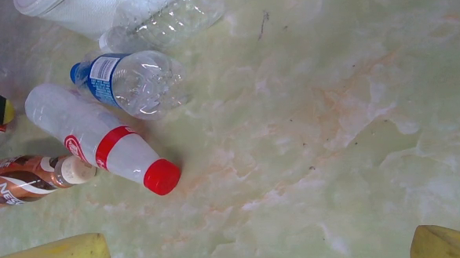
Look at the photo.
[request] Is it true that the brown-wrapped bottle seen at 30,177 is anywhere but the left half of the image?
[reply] no
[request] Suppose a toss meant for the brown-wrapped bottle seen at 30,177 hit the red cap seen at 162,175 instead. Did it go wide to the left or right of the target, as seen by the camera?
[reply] right
